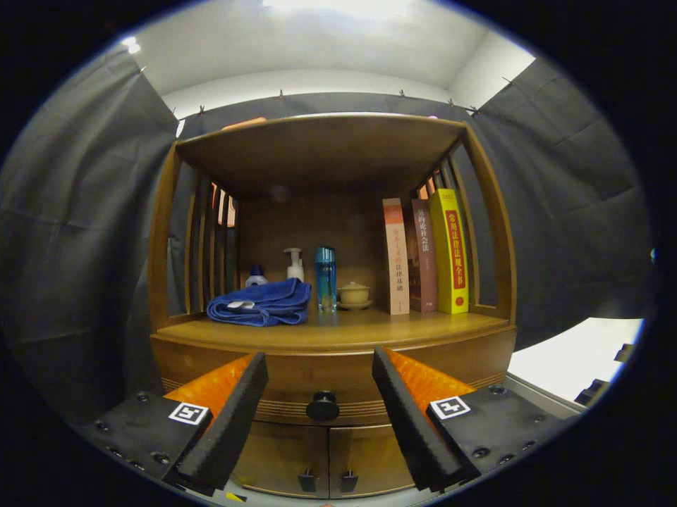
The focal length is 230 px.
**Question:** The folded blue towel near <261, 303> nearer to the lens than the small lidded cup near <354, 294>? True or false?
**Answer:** true

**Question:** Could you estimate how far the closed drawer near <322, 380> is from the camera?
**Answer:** 0.242 m

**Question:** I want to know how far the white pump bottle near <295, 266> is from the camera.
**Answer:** 0.605 m

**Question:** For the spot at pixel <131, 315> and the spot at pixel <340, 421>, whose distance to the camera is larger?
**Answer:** the spot at pixel <131, 315>

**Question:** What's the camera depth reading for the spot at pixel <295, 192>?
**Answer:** 0.644 m

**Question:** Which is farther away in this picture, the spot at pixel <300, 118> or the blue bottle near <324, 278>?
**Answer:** the blue bottle near <324, 278>

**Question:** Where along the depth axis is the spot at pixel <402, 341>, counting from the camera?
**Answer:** 0.265 m

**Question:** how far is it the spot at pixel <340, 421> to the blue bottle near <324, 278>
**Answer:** 0.401 m

